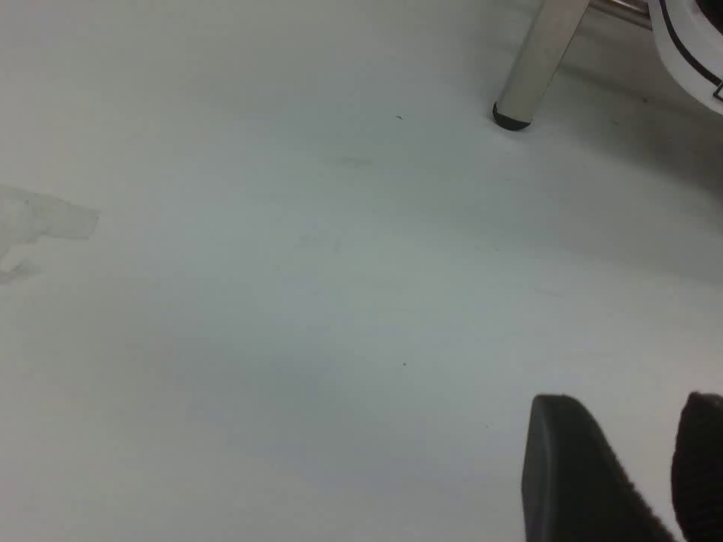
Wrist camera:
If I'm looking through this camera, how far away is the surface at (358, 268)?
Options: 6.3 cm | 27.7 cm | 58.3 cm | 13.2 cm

27.7 cm

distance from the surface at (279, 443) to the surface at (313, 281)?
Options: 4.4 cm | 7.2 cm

7.2 cm

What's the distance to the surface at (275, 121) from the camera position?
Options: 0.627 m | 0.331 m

0.331 m

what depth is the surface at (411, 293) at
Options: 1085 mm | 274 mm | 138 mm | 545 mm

274 mm

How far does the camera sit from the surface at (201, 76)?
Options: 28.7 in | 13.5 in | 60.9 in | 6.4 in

13.5 in

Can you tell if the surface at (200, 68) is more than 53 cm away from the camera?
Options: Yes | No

No

